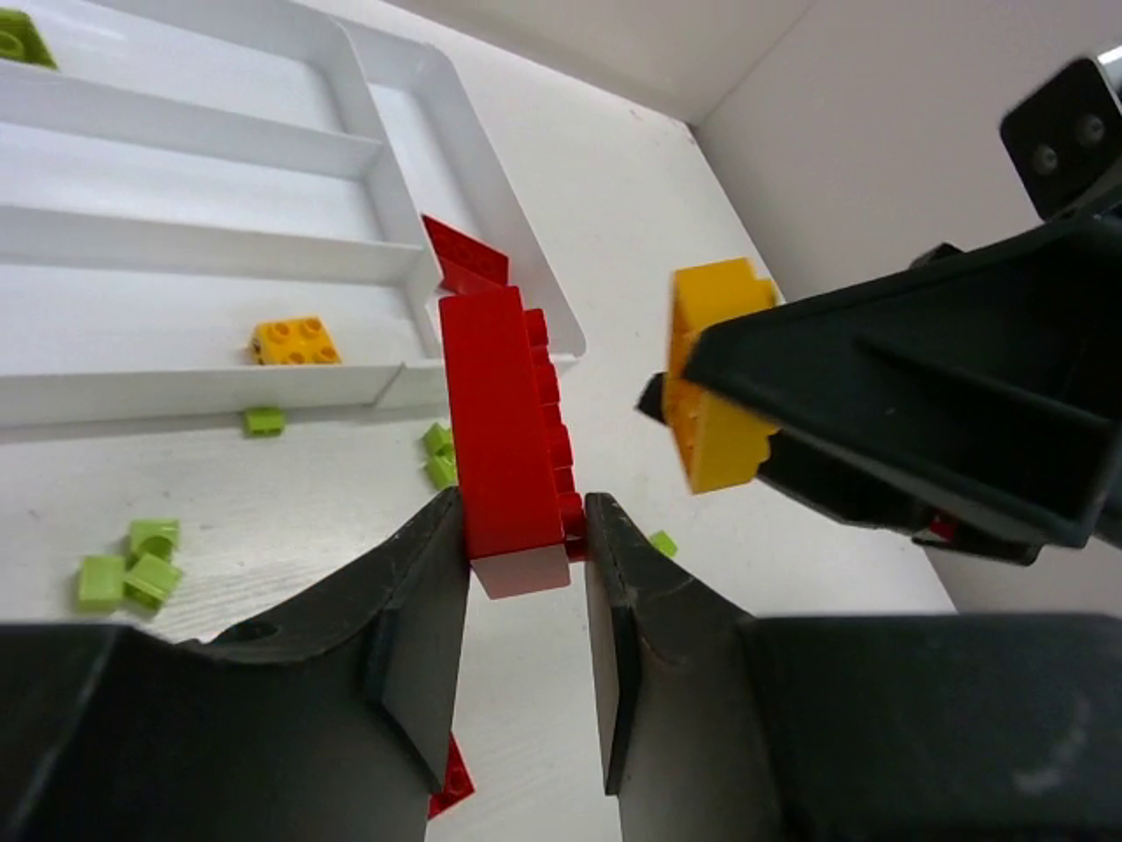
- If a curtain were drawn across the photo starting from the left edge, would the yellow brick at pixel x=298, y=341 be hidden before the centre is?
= yes
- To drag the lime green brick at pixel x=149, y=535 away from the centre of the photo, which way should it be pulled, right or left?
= left
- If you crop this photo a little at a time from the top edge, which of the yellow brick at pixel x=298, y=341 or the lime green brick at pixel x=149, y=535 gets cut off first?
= the yellow brick
